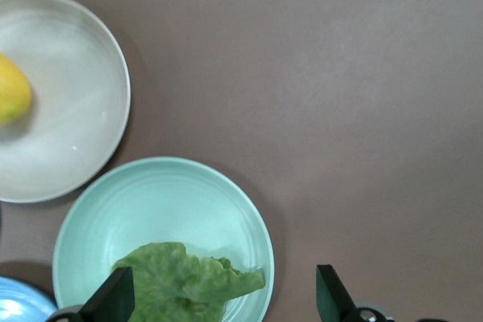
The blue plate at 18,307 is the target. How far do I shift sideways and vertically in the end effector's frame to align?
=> left 19.0 centimetres and down 8.6 centimetres
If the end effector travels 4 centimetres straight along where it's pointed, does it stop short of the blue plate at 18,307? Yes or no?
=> yes
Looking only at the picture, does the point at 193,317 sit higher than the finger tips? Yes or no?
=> no
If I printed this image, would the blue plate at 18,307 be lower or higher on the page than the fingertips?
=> lower
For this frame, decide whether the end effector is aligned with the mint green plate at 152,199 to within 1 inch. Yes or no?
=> no
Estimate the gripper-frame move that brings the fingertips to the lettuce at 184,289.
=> left 4.2 centimetres, down 6.7 centimetres and forward 9.6 centimetres
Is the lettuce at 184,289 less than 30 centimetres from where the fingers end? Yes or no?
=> yes
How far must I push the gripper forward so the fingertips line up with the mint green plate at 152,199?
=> 12.3 centimetres
